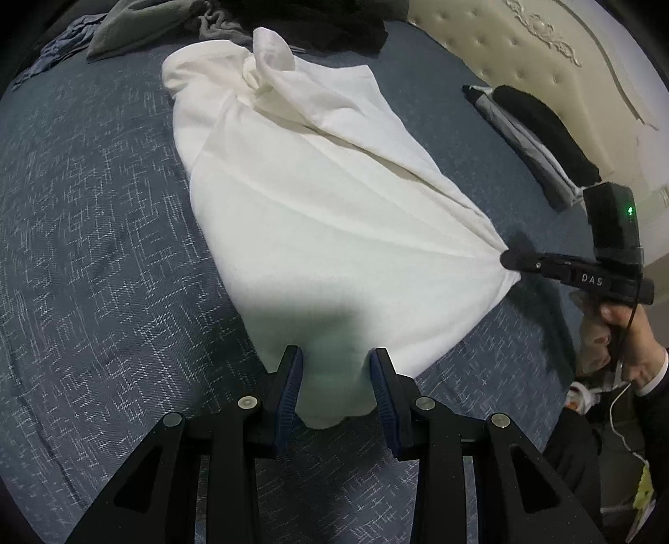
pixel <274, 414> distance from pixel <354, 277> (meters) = 0.098
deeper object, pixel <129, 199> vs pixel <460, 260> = pixel <460, 260>
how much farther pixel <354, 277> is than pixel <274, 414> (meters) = 0.081
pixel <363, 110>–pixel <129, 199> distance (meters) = 0.233
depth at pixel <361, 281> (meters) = 0.155
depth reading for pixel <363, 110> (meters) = 0.226
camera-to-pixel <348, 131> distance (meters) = 0.187
